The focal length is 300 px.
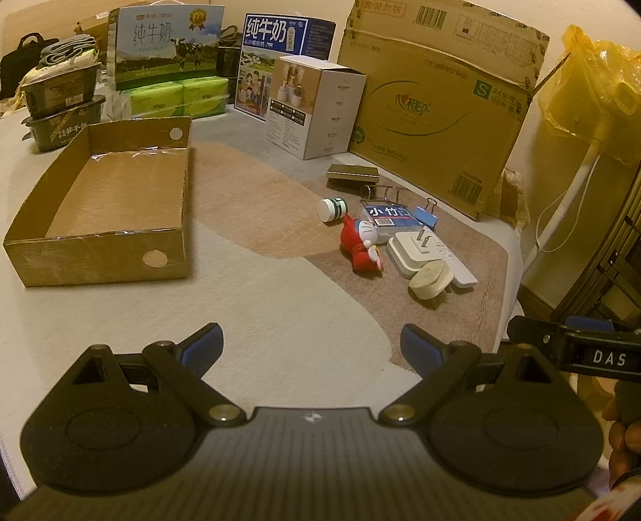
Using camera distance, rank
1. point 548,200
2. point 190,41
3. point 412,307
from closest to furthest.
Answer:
point 412,307 → point 190,41 → point 548,200

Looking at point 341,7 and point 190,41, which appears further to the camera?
point 341,7

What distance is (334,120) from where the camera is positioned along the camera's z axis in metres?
0.543

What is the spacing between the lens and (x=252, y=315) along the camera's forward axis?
0.282 meters

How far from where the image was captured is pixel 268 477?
4.2 cm

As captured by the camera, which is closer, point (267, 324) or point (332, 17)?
point (267, 324)

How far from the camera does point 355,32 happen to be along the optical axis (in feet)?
1.622

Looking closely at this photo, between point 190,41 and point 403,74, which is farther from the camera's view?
point 190,41

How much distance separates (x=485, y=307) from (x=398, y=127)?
1.250 ft

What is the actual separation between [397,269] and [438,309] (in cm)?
7.5

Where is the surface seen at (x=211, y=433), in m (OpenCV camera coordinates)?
(-0.021, 0.038, 0.052)

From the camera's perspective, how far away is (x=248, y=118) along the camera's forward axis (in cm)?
69.3

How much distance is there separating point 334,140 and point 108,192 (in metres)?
0.435

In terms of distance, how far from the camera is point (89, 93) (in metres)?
0.459

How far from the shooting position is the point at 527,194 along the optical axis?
0.901 m

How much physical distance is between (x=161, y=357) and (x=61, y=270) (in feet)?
0.849

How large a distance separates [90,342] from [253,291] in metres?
0.177

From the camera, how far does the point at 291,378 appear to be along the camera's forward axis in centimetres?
24.2

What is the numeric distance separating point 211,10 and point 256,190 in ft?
1.721

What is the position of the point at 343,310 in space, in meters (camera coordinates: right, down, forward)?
(0.032, 0.059, 0.311)

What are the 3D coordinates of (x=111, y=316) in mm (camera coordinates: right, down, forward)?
(-196, 60, 239)

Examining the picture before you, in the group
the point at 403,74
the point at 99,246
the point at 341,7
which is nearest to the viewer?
the point at 99,246

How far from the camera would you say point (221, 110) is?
68.4cm
